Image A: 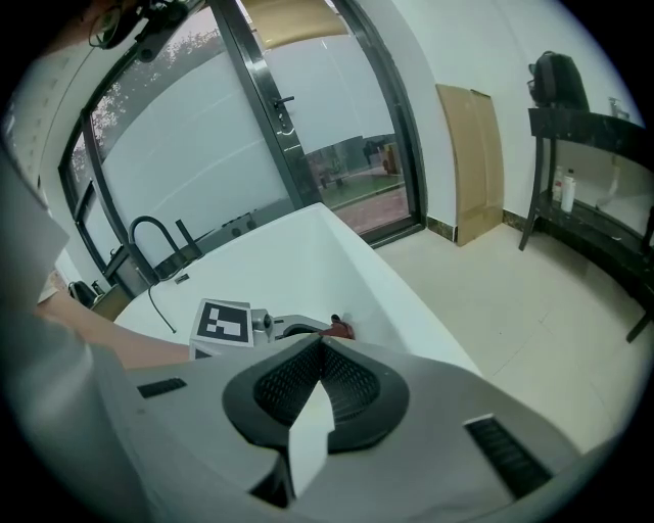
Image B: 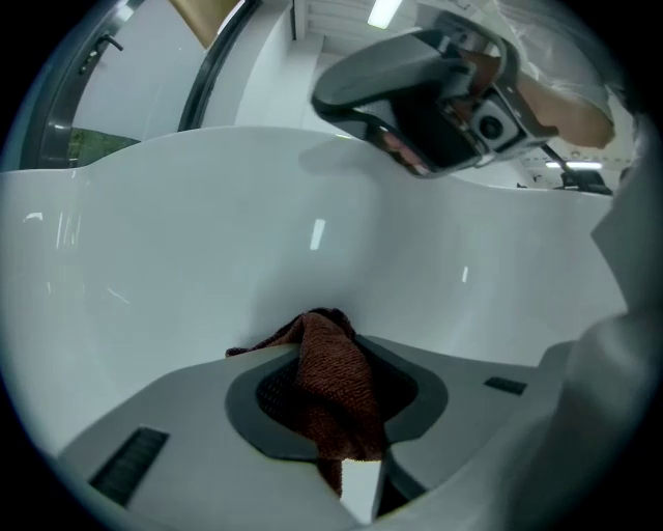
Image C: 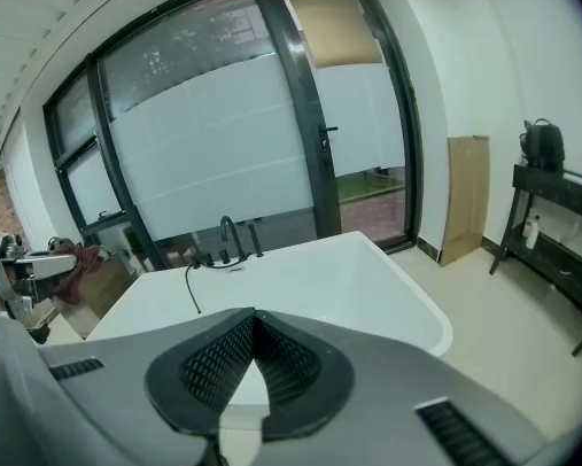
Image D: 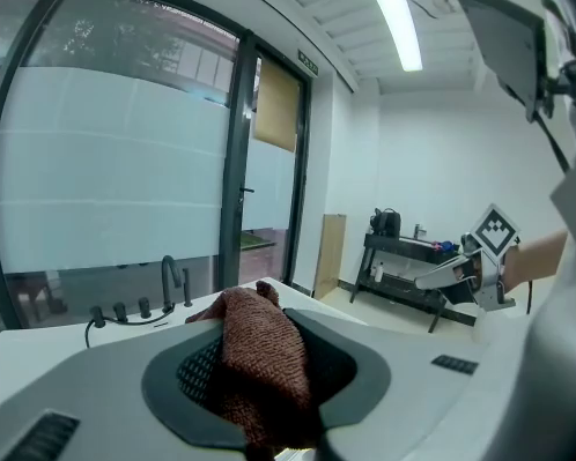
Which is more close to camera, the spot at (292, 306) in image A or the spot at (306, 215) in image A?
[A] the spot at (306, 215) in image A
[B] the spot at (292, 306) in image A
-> A
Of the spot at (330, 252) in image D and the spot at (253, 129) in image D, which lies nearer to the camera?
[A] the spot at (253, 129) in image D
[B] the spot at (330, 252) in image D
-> A
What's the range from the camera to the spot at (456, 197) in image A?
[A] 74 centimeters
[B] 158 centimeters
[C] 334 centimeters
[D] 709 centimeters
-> A
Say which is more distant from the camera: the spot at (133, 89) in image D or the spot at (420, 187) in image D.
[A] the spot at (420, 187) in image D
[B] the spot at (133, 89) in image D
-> A
